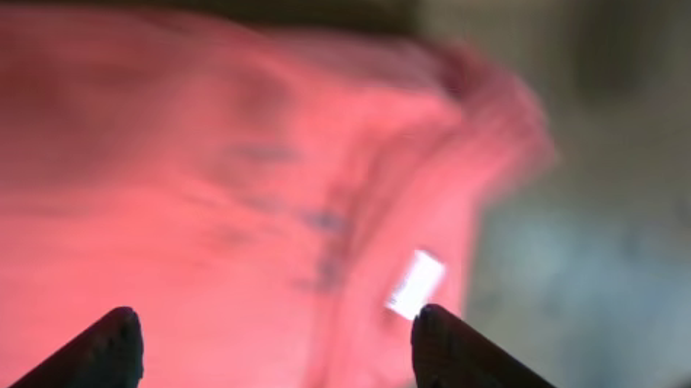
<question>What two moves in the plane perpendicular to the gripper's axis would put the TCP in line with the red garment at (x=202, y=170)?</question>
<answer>Left by 32 millimetres, down by 21 millimetres</answer>
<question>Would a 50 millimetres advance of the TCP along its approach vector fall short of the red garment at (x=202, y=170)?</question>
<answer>Yes</answer>
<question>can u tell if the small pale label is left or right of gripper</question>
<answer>Right</answer>
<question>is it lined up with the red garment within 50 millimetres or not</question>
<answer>Yes</answer>
